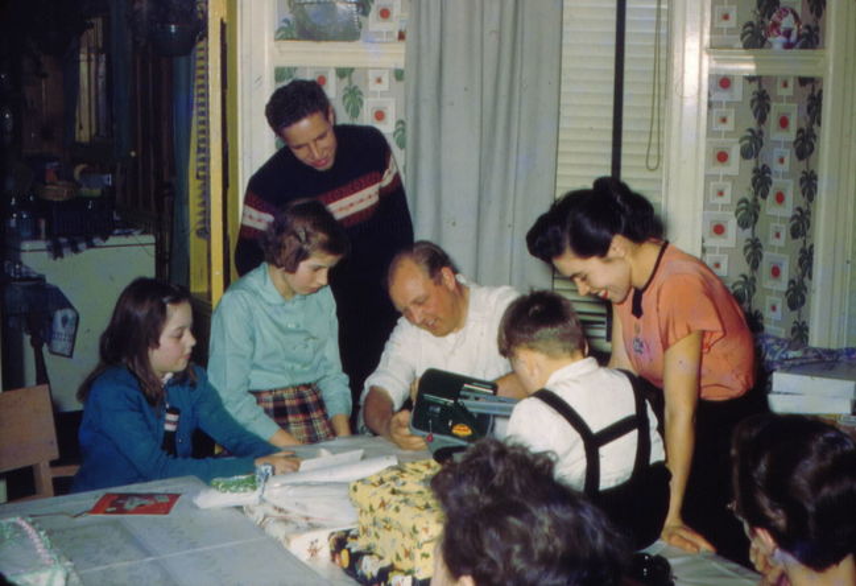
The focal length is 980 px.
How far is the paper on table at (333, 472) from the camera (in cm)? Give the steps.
Edges: (269, 486), (398, 462)
Physical span ~ 28.4 cm
Span in the image = sqrt((398 - 269)**2 + (486 - 462)**2) = 131 px
Depth = focal length * physical span / span in the image = 980 * 28.4 / 131 = 212.5 cm
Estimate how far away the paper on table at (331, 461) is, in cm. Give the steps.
Edges: (300, 463), (364, 452)
Physical span ~ 14.7 cm
Span in the image = sqrt((364 - 300)**2 + (463 - 452)**2) = 65 px
Depth = focal length * physical span / span in the image = 980 * 14.7 / 65 = 221.6 cm
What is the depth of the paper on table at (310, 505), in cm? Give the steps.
Edges: (264, 502), (352, 502)
Physical span ~ 17.7 cm
Span in the image = 352 - 264 = 88 px
Depth = focal length * physical span / span in the image = 980 * 17.7 / 88 = 197.1 cm
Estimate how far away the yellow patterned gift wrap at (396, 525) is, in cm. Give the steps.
Edges: (420, 459), (420, 579)
Physical span ~ 21.1 cm
Span in the image = 579 - 459 = 120 px
Depth = focal length * physical span / span in the image = 980 * 21.1 / 120 = 172.3 cm
